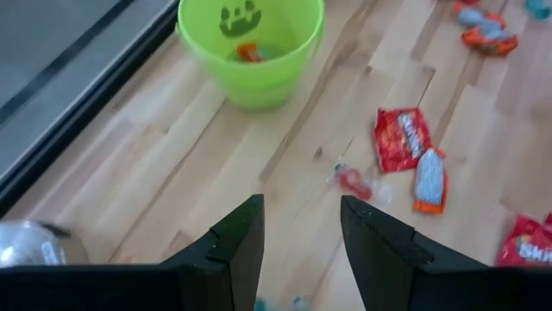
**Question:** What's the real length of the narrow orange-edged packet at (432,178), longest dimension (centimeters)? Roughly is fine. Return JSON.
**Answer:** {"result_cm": 8}

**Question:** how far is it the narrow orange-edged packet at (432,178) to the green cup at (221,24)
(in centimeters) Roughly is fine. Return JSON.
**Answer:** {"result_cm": 32}

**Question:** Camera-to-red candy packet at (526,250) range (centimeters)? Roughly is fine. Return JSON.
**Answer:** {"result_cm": 30}

